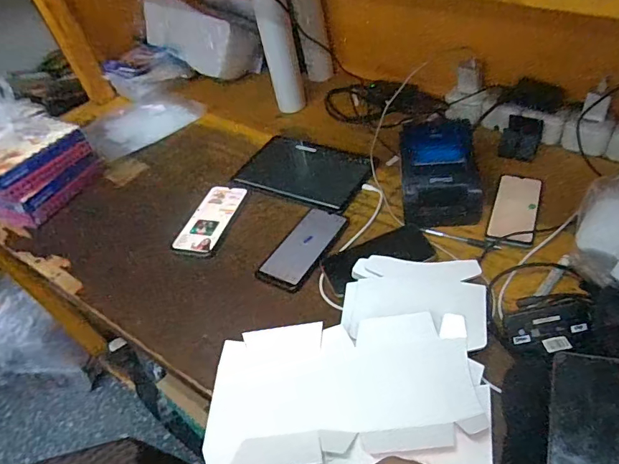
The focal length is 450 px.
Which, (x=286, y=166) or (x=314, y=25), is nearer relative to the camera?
(x=286, y=166)

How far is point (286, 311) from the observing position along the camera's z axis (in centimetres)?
64.5

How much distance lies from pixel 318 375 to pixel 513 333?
248 millimetres

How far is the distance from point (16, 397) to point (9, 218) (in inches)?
35.04

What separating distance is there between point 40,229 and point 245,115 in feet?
1.50

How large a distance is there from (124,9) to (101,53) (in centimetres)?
11.4

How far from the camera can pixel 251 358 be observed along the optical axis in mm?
587

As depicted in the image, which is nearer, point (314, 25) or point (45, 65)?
point (314, 25)

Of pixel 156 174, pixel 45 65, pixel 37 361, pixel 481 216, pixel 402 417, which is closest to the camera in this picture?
pixel 402 417

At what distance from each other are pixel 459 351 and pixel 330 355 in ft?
0.54

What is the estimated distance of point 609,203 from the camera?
505mm

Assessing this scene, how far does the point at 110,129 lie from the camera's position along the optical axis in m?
1.05

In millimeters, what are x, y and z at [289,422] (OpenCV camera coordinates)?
(-21, 228, 536)

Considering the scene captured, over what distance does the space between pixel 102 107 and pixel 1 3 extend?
0.77 m

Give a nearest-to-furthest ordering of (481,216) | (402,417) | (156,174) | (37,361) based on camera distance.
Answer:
(402,417) < (481,216) < (156,174) < (37,361)

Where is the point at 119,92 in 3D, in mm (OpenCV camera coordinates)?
(-438, -327, 1153)

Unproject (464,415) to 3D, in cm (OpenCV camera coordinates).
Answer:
(17.6, 20.7, 47.9)

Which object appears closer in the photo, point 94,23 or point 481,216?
point 481,216

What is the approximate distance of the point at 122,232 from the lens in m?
0.82

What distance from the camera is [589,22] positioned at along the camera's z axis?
2.243 feet

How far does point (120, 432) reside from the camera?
140.8cm

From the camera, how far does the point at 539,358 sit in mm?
490

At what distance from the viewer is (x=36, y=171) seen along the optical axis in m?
0.86
